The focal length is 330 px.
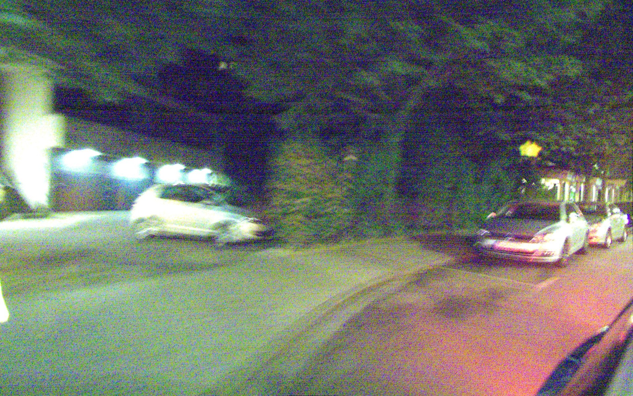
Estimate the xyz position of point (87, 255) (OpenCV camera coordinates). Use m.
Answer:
(-4.71, 1.23, 6.84)

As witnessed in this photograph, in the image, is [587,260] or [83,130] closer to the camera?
[587,260]

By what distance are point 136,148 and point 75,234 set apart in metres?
6.73

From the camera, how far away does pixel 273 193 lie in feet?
25.1

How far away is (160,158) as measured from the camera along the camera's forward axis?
54.2 ft

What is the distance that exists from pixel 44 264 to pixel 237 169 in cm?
1454

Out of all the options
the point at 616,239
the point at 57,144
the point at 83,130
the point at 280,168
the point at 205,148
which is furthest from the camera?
the point at 205,148

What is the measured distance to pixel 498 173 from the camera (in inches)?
587

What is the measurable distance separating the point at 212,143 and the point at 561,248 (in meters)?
19.7

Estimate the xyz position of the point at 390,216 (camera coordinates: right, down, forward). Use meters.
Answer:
(2.42, 0.68, 10.15)

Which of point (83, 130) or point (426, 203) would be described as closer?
point (426, 203)

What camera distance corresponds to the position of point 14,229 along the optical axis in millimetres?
9728

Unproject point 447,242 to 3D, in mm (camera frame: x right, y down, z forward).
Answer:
(3943, 1342, 9508)

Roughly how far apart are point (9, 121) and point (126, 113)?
6.19 metres

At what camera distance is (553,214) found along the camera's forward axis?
8.50 meters

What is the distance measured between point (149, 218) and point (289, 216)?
4.40m

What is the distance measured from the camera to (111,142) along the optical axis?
14.0m

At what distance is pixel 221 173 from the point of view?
21.9 meters

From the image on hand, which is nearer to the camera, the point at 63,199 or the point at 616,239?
the point at 616,239

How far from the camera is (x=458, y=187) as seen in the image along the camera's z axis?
41.6 ft

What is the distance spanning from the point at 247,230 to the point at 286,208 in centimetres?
148

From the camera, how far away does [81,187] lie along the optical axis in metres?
13.8

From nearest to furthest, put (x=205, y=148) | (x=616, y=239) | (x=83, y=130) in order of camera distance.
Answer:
(x=616, y=239) → (x=83, y=130) → (x=205, y=148)
